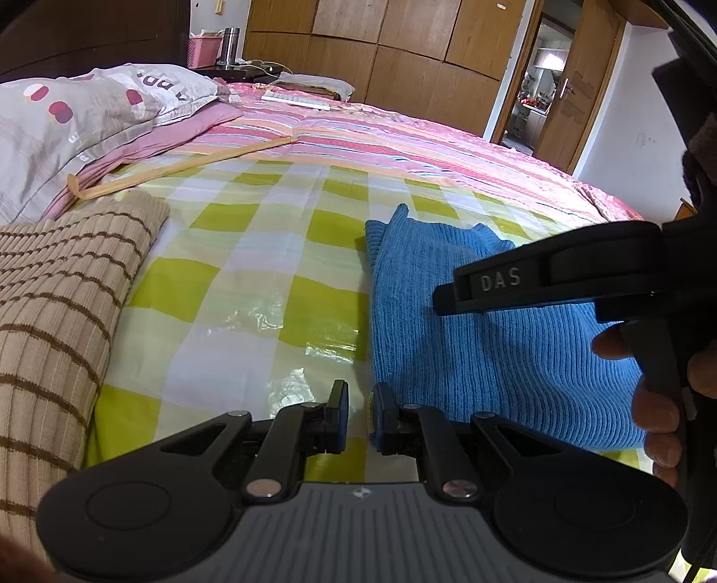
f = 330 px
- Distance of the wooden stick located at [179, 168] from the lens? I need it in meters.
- From where the picture was taken, the wooden stick located at [179, 168] is about 0.373m away.
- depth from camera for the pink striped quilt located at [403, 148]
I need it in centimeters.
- The pink striped quilt located at [403, 148] has a depth from the camera of 65.0cm.
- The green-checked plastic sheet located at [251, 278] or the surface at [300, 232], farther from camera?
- Looking at the green-checked plastic sheet located at [251, 278] and the surface at [300, 232], the one further back is the surface at [300, 232].
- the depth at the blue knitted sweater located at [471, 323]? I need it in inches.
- The distance between the lens and the blue knitted sweater located at [471, 323] is 8.0in.
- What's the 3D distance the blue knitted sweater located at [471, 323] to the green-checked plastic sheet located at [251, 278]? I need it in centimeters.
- The blue knitted sweater located at [471, 323] and the green-checked plastic sheet located at [251, 278] are 15.3cm apart.
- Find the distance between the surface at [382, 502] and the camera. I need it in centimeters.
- The surface at [382, 502] appears at a camera distance of 5.6cm.
